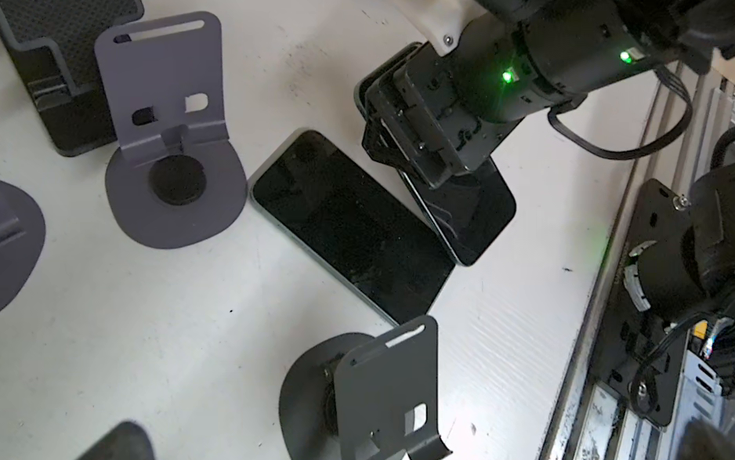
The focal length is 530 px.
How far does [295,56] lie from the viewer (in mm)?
415

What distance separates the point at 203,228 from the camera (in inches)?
13.93

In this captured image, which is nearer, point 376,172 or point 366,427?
point 366,427

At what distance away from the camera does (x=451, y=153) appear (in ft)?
0.94

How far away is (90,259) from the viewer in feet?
1.09

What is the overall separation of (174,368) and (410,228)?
0.17 metres

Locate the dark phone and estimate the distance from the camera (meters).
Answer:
[350,220], 0.380 meters

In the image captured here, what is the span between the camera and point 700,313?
37.6 centimetres

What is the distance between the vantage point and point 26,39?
10.97 inches

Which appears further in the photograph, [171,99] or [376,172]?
[376,172]

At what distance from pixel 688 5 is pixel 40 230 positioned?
1.148 ft

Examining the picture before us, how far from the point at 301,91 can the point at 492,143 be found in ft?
0.58

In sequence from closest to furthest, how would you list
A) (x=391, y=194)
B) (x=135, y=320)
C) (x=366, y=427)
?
(x=366, y=427)
(x=135, y=320)
(x=391, y=194)

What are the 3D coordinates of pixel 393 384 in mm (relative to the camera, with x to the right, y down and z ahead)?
(15, 69, 270)

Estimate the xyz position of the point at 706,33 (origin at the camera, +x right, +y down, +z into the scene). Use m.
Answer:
(0.117, -0.063, 0.163)

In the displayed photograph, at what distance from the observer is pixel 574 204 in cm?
44.5

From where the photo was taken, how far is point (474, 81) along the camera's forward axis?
26.5cm

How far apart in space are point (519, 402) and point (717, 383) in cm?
18.4
